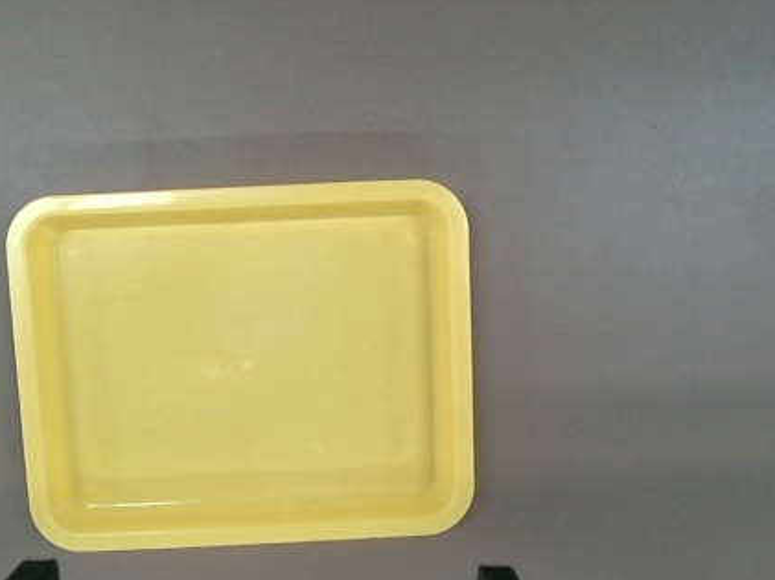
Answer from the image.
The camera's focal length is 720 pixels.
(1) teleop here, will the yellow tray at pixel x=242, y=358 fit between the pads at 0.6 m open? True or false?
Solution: True
